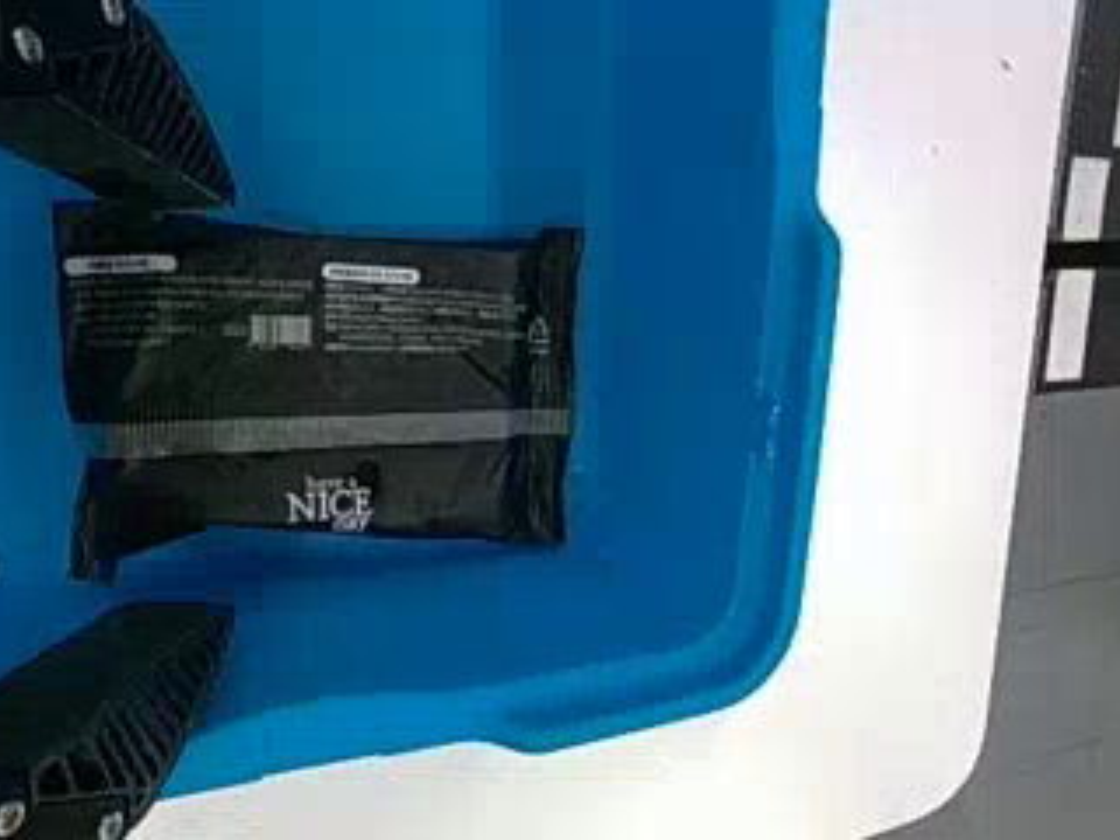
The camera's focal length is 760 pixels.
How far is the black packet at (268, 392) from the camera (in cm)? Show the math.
Actual size ≈ 12.7 cm
Edge pixels: (68, 392), (572, 392)
Apparent size = 572 − 68 = 504 px
Depth = focal length × actual size ÷ apparent size = 760 × 12.7 ÷ 504 = 19.2 cm
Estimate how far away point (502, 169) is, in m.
0.219
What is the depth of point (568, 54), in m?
0.217
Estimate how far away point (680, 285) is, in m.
0.206
